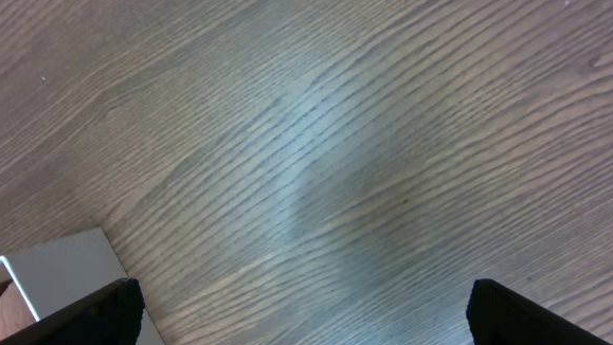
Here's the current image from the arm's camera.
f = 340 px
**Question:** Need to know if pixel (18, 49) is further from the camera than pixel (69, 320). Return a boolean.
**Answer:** true

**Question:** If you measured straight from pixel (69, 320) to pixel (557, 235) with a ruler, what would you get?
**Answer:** approximately 359 mm

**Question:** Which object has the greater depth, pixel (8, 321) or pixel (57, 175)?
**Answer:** pixel (57, 175)

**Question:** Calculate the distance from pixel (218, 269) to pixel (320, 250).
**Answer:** approximately 102 mm

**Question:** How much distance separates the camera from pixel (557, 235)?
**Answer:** approximately 304 mm

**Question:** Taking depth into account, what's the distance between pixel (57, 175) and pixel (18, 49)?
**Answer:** approximately 135 mm

